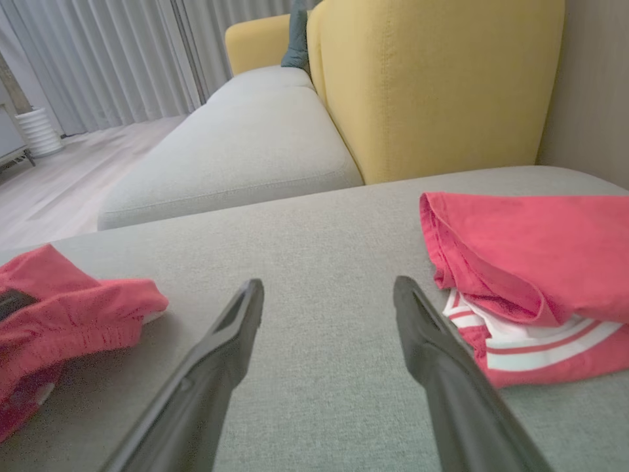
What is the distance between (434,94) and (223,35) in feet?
11.381

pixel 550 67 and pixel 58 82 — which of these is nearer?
pixel 550 67

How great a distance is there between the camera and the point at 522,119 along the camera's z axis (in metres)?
0.545

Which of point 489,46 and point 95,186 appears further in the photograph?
point 95,186

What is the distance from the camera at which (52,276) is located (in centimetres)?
21.7

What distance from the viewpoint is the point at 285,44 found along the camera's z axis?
8.235 feet

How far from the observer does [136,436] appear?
5.7 cm

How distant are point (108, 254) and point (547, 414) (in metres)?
0.461

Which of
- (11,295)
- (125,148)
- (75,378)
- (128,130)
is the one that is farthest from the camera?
(128,130)

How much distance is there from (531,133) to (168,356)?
64.6cm

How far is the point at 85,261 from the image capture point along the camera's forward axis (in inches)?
15.60

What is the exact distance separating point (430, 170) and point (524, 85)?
0.190 m

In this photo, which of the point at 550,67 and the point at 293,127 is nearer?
the point at 550,67

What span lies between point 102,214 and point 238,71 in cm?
240.1

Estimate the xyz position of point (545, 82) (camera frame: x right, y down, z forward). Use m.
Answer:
(0.373, -0.248, 0.520)

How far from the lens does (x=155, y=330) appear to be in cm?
26.6

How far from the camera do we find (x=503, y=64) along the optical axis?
50.0 cm

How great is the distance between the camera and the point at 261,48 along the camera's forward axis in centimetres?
256.1

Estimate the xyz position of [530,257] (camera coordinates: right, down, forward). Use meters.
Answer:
(0.152, 0.015, 0.221)

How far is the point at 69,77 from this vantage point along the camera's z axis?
3376mm

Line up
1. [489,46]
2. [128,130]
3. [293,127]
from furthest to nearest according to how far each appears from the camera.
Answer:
[128,130], [293,127], [489,46]

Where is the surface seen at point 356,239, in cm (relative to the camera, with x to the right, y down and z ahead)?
(4.4, 0.4, 33.5)

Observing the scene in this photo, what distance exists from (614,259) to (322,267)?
0.220 metres
